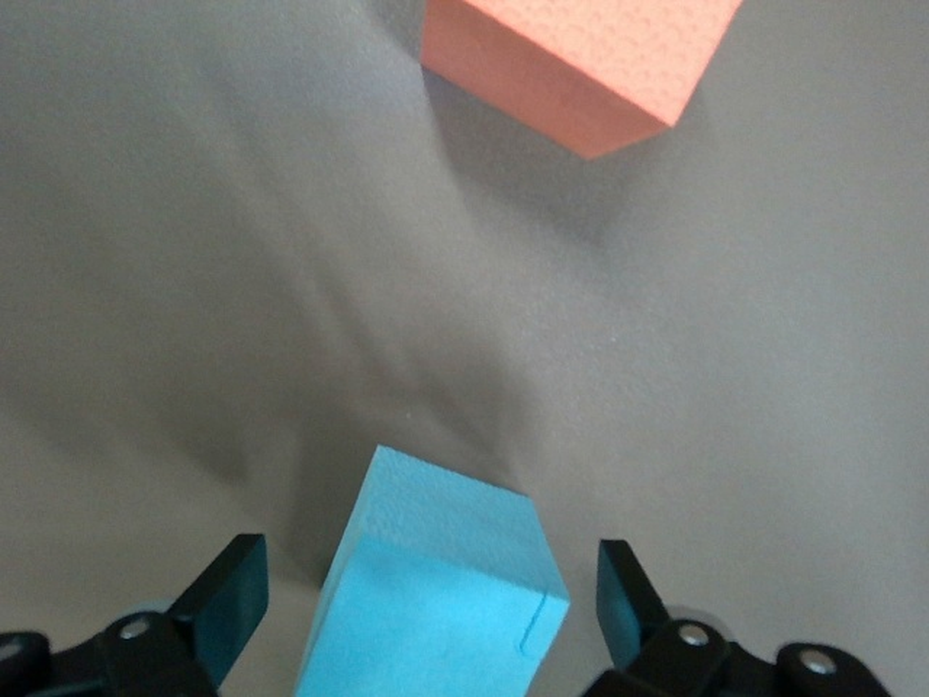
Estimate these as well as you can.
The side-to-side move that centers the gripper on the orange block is 3.7 centimeters to the right.
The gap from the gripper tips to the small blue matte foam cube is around 3.3 centimeters.
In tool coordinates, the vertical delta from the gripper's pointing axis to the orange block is 12.3 centimeters up.
